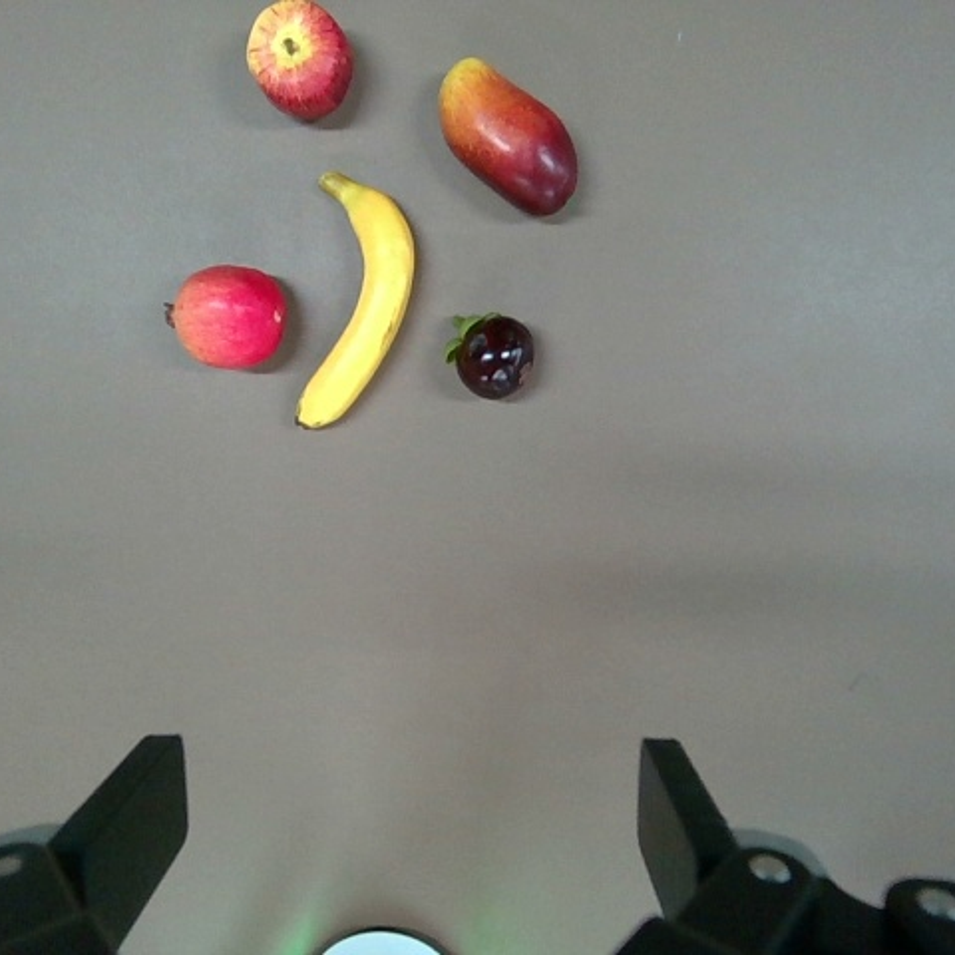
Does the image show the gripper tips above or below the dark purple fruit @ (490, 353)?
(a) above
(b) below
b
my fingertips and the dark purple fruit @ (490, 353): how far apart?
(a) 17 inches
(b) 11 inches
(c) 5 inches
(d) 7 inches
a
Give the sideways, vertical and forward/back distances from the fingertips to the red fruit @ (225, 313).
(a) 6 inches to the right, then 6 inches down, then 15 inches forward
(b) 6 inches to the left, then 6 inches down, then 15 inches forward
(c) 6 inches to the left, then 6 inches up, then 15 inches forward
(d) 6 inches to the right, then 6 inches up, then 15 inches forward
c
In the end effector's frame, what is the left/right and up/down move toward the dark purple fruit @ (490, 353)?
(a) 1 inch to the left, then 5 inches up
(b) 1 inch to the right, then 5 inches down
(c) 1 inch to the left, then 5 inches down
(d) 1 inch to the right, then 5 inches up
d
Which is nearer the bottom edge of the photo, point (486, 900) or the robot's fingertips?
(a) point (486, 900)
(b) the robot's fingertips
a
